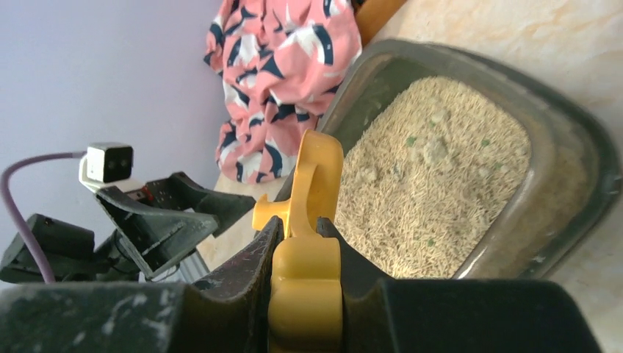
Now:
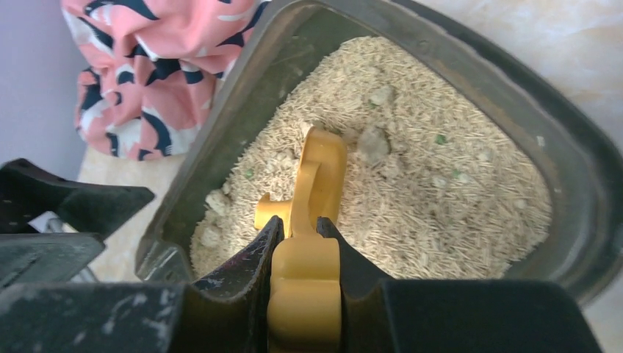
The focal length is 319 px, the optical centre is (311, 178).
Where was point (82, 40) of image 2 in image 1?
[229, 101]
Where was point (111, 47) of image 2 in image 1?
[247, 103]
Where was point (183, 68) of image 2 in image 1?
[296, 111]
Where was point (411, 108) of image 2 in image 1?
[462, 123]
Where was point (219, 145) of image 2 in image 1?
hidden
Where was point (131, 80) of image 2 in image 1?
[259, 123]
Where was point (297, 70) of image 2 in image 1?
[378, 104]
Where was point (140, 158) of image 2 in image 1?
[258, 180]
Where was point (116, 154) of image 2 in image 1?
[240, 180]
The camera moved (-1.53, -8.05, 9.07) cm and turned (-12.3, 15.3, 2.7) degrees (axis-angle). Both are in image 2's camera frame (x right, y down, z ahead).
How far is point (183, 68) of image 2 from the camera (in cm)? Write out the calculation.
Match in image 1: (296, 111)
Lens distortion: small
Corrected for the turn = (296, 111) rotated by (12.3, -15.3, -2.7) degrees = (197, 32)
Disparity in y = 32 - 68 = -36 px
Pixels from centre = 32 - 178 = -146 px
Depth = (focal length × move down - pixels from centre × move ahead) / disparity = (319 × (-8.05) - (-146) × 9.07) / (-36) = (-2567.95 - (-1324.22)) / (-36) = -1243.73 / (-36) = 34.5 cm
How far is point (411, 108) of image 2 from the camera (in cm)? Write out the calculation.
Match in image 1: (462, 123)
Lens distortion: small
Corrected for the turn = (462, 123) rotated by (12.3, -15.3, -2.7) degrees = (369, 51)
Disparity in y = 51 - 108 = -57 px
Pixels from centre = 51 - 178 = -127 px
Depth = (focal length × move down - pixels from centre × move ahead) / disparity = (319 × (-8.05) - (-127) × 9.07) / (-57) = (-2567.95 - (-1151.89)) / (-57) = -1416.06 / (-57) = 24.8 cm
